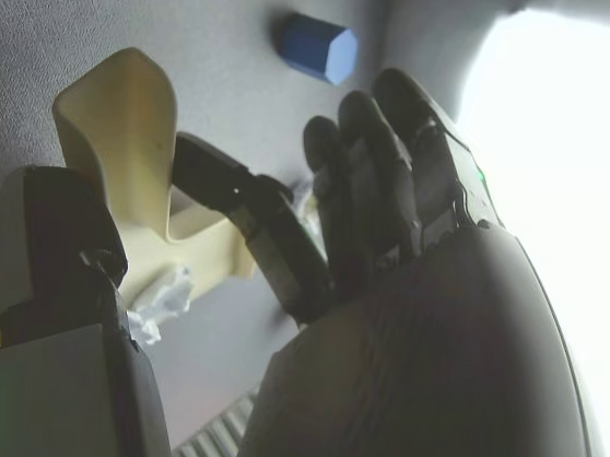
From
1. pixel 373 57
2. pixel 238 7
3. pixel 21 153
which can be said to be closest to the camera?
pixel 21 153

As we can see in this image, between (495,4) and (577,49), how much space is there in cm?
5.9

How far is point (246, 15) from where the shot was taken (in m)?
0.188

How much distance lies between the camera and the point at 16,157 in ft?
0.454

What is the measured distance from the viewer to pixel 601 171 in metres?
0.242

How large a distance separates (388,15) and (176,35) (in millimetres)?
195

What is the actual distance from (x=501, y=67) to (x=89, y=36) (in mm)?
246

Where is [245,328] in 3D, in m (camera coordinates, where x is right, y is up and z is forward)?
(-0.056, -0.096, 0.351)

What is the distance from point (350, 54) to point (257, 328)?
269 millimetres

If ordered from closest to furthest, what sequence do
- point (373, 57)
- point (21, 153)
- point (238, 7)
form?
point (21, 153), point (238, 7), point (373, 57)

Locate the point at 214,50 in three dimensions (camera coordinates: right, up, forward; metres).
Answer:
(-0.043, 0.087, 0.184)

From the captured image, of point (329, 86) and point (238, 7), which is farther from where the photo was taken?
point (329, 86)

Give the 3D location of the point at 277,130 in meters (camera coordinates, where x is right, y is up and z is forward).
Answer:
(-0.018, 0.066, 0.250)

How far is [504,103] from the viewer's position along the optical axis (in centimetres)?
26.0

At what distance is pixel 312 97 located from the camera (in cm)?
26.3

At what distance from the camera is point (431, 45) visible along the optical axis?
0.900ft

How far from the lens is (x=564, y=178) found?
265 millimetres

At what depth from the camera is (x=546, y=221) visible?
0.300m

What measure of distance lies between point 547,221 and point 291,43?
0.260 metres

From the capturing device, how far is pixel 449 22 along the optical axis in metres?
0.253

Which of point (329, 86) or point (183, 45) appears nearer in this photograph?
point (183, 45)

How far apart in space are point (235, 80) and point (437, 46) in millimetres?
166
